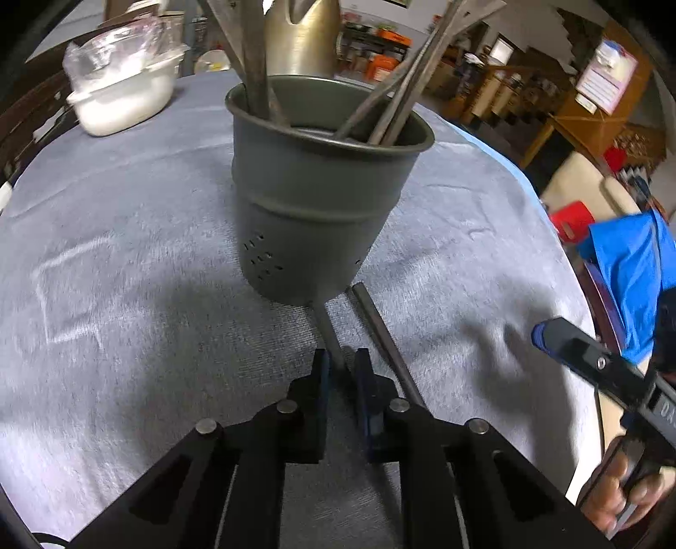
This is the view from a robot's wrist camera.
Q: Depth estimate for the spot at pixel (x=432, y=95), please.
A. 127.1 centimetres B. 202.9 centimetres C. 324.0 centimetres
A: C.
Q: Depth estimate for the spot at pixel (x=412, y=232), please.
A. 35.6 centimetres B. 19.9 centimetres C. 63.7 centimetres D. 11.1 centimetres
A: B.
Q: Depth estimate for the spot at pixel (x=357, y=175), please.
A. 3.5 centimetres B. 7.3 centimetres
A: B.
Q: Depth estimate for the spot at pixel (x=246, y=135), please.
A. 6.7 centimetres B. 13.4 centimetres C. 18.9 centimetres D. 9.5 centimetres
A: A.
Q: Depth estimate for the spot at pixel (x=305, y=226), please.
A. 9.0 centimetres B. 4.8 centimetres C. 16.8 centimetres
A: A.
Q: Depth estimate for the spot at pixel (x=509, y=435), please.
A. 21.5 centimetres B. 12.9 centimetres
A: B.
